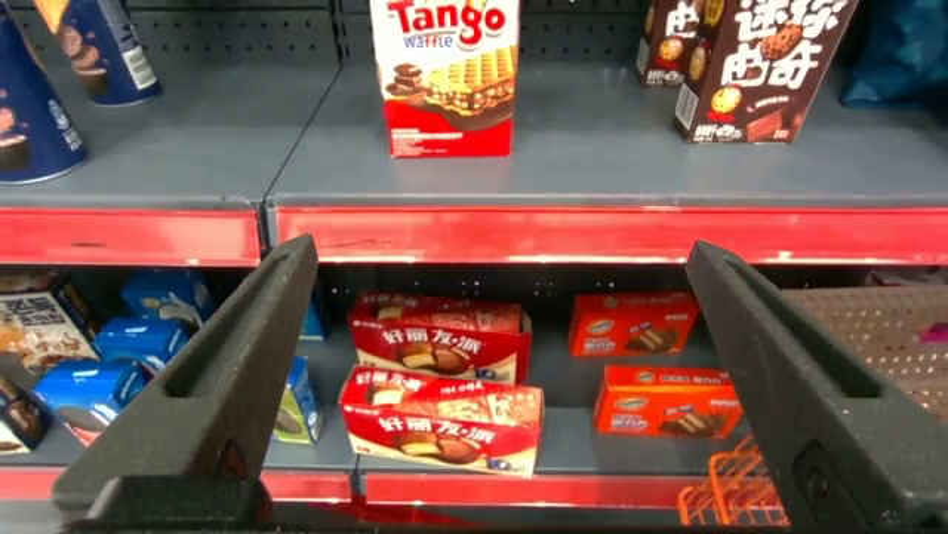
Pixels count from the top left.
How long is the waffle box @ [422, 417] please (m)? ~0.229 m
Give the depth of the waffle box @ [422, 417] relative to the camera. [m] ~0.549 m
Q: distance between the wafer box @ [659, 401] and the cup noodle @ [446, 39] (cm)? ~48.0 cm
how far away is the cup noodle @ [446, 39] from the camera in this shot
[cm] ~32.7 cm
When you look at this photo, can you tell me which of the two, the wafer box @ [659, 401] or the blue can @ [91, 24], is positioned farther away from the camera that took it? the wafer box
